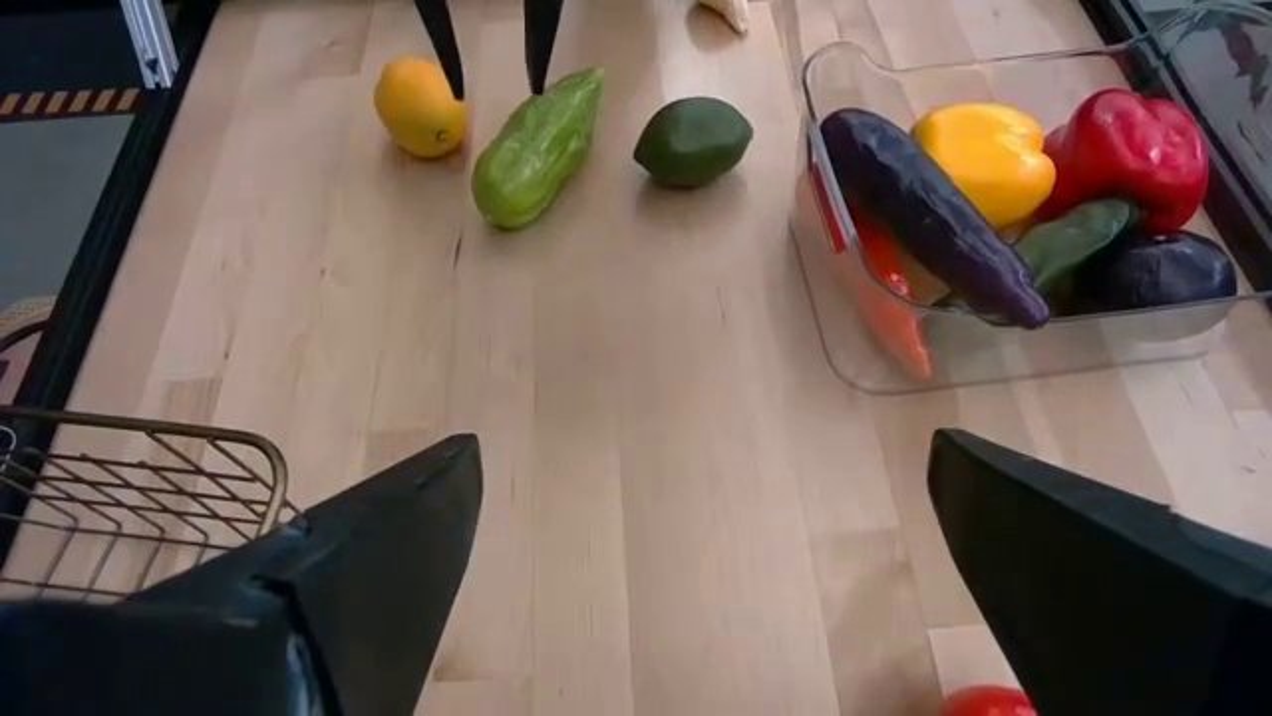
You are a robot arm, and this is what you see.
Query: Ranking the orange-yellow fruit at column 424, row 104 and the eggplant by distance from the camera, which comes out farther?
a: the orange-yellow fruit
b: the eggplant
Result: a
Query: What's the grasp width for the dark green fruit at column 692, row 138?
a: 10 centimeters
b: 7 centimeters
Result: b
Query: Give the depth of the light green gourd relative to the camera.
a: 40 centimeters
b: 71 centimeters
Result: a
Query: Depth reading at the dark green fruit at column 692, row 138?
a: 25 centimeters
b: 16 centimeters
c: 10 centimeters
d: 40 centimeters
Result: d
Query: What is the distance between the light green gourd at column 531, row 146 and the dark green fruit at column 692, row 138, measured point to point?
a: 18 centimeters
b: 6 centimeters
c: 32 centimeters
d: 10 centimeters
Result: d
